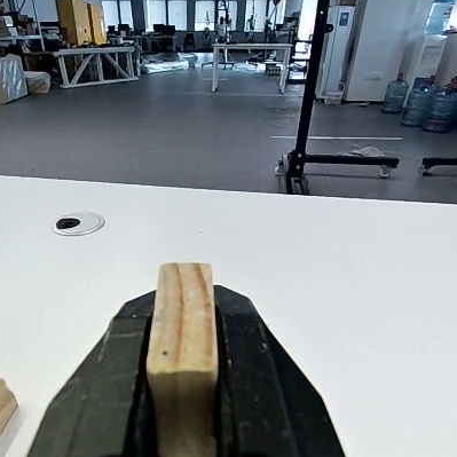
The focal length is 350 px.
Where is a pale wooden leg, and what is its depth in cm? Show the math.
Position in the image: (182, 345)
Edges: (154, 400), (213, 400)
Size in the image = 213 - 154 = 59 px
Physical size ~ 1.1 cm
Distance from the camera = focal length * physical size / size in the image = 350 * 1.1 / 59 = 6.5 cm
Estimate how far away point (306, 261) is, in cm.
30.1
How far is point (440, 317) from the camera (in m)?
0.245
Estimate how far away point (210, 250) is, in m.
0.319
